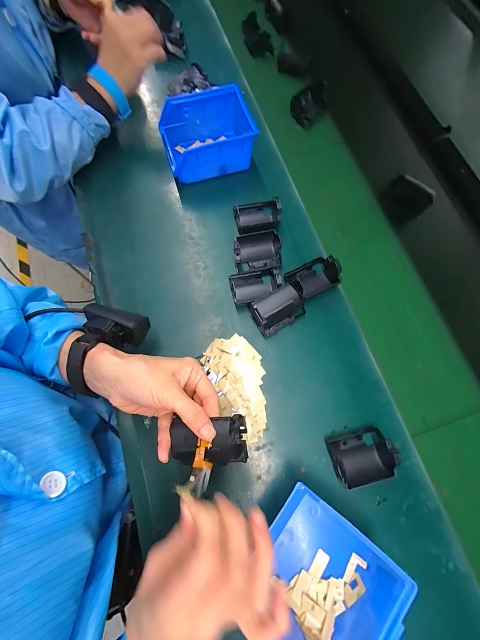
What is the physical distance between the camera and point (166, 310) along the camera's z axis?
1.222ft

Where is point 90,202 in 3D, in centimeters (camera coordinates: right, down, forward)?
(-24.6, -19.3, 41.8)

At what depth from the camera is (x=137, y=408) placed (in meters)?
0.26

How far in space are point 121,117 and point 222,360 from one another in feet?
1.42

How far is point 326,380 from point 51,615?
33.5cm

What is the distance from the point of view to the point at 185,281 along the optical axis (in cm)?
38.7

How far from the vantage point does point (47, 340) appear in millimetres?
263

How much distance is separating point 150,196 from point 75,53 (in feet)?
1.30

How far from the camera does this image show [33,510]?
196 mm

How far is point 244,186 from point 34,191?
32.3 cm

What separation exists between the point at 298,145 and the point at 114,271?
0.43 metres

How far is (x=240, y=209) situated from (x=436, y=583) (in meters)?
0.55

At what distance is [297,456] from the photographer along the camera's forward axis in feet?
1.08

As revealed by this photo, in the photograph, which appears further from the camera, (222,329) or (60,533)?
(222,329)

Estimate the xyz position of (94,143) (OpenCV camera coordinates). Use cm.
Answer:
(-23.9, -28.9, 41.8)

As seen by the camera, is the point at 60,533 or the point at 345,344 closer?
the point at 60,533

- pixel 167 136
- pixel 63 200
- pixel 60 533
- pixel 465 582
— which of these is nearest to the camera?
pixel 60 533

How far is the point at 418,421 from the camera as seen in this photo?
14.08 inches

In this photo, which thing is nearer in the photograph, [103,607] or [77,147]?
[103,607]

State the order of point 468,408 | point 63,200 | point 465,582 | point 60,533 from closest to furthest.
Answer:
point 60,533, point 465,582, point 468,408, point 63,200

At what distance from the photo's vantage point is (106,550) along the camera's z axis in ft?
0.85

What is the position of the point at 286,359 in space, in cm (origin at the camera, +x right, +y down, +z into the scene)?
(6.6, 5.7, 36.3)

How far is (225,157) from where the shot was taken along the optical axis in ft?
1.33
